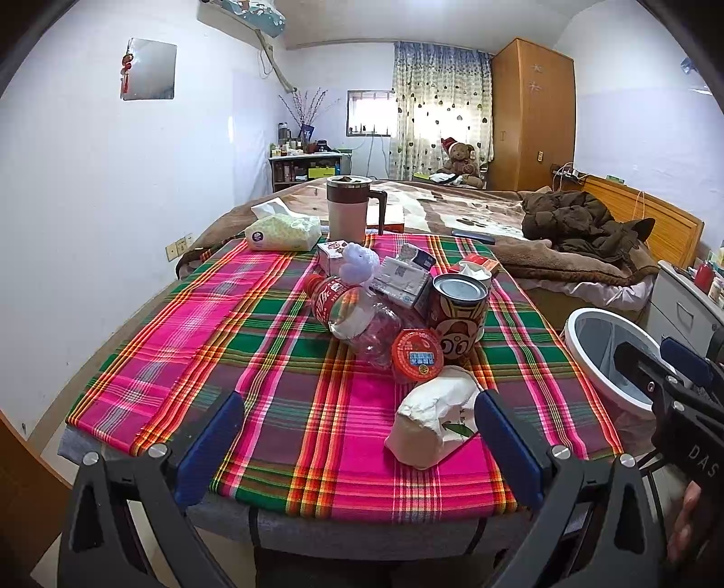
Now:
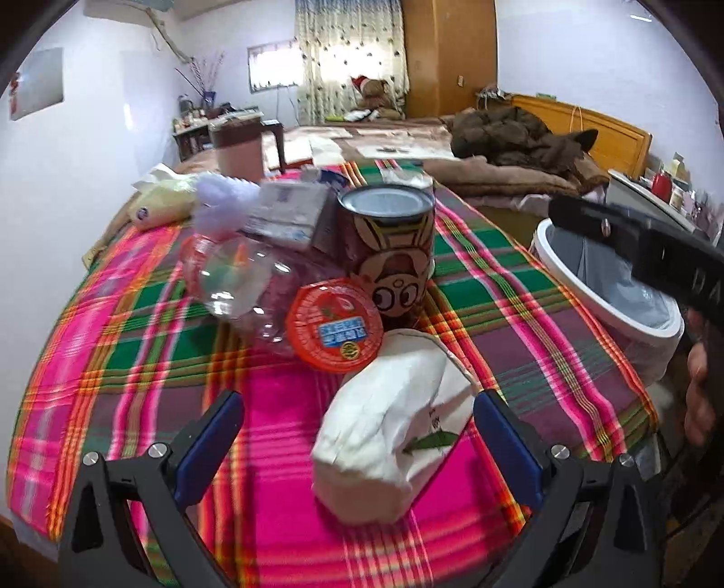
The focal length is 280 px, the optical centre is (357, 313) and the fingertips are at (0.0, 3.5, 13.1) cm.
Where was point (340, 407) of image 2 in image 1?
[413, 395]
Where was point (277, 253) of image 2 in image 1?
[389, 305]
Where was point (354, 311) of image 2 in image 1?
[429, 349]
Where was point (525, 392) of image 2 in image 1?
[522, 422]
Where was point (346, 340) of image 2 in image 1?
[423, 363]
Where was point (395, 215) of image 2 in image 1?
[463, 299]
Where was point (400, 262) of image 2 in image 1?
[460, 326]
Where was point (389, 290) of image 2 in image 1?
[451, 341]
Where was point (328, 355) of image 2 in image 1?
[412, 369]
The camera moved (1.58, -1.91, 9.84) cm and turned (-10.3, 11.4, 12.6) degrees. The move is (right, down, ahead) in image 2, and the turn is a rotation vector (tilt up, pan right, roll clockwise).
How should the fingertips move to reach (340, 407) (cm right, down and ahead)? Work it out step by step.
In image 1: (413, 395)
Lens distortion: small
Corrected for the turn = (413, 395) rotated by (10.3, -11.4, -12.6) degrees = (366, 334)
Shift in y = 334 - 407 = -73 px
Pixels from centre = 334 - 313 = 21 px
Depth = (focal length * move down - pixels from centre * move ahead) / shift = (280 * (-1.91) - 21 * 9.84) / (-73) = (-534.8 - 206.64) / (-73) = -741.44 / (-73) = 10.2 cm
Right of the camera ≈ -0.7 cm
Down from the camera ≈ 3.6 cm
Offset = (right, down, depth) - fingertips = (-0.7, 3.6, 10.2) - (0.0, 3.5, 13.1) = (-0.7, 0.1, -2.9) cm
If I closed now, would that point be between the fingertips? maybe
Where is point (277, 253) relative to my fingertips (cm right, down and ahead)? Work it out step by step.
In image 1: (389, 305)
Lens distortion: too large to triangulate
Estimated depth ≈ 13.9 cm
Right of the camera ≈ -4.2 cm
Down from the camera ≈ -3.1 cm
Offset = (right, down, depth) - fingertips = (-4.2, -3.1, 13.9) - (0.0, 3.5, 13.1) = (-4.2, -6.6, 0.8) cm
If I closed now, would that point be between the fingertips? no
